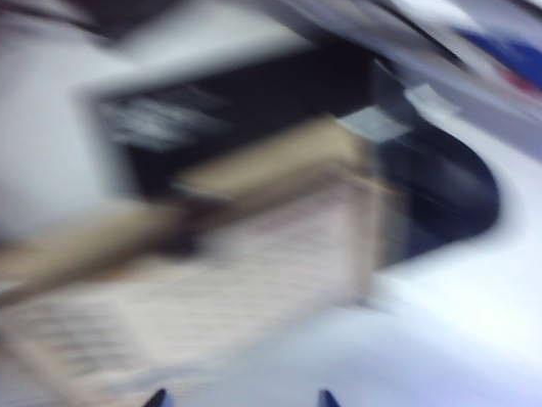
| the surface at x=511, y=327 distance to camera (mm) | 323 |
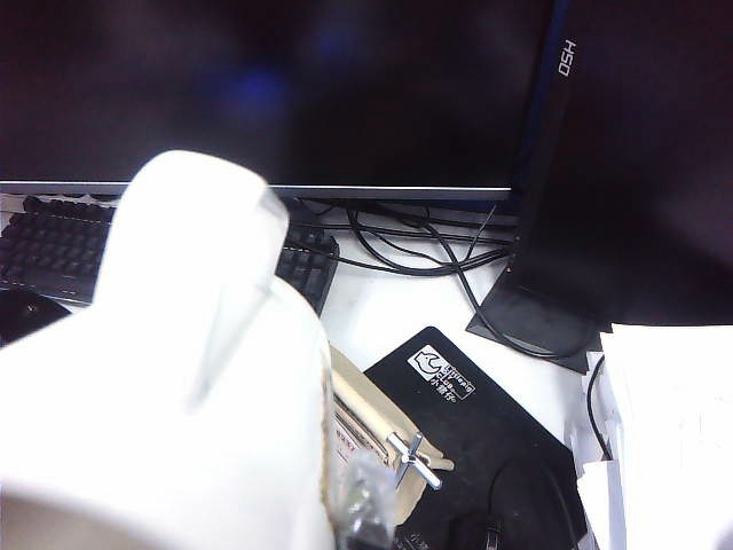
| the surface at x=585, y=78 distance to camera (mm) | 401 |
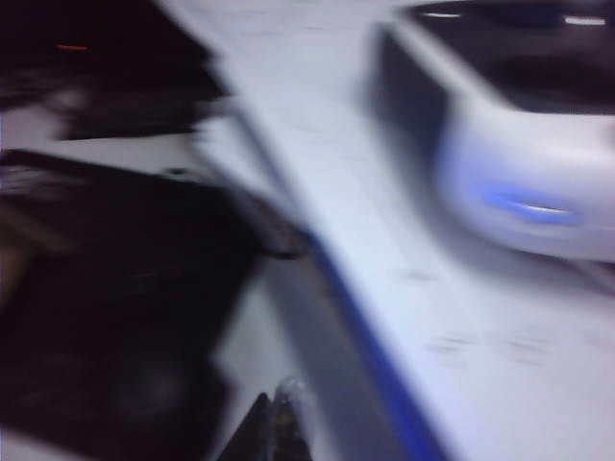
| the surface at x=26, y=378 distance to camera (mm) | 231 |
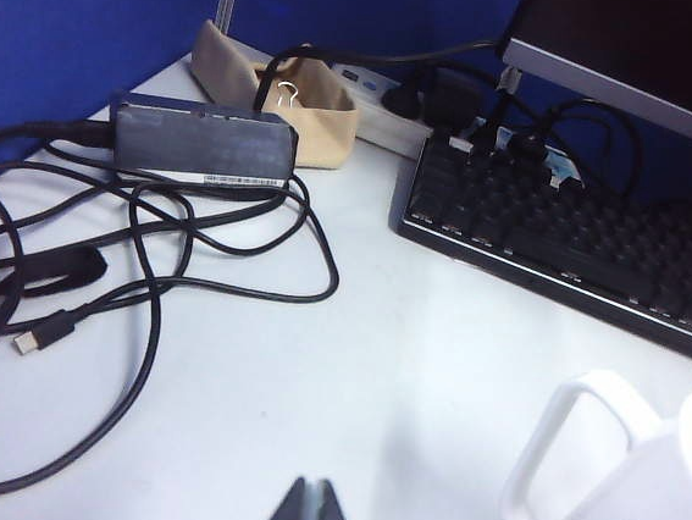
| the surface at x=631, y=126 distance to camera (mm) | 543 |
